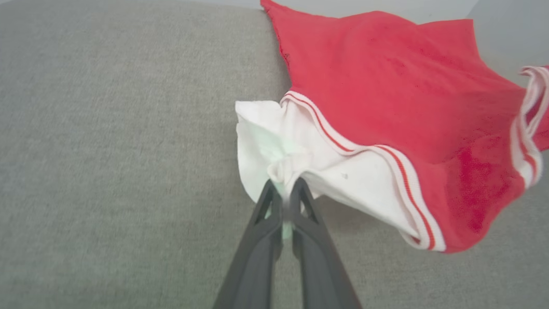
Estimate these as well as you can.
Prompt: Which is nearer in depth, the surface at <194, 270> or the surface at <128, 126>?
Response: the surface at <194, 270>

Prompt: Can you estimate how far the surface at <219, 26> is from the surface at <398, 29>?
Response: 23 centimetres

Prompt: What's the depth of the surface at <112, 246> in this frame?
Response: 17 centimetres

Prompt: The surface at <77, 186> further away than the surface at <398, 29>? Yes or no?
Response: no

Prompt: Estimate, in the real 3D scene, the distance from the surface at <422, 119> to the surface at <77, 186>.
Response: 30 centimetres

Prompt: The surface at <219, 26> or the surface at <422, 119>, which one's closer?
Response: the surface at <422, 119>

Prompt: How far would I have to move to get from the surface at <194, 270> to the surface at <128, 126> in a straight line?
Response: 13 centimetres

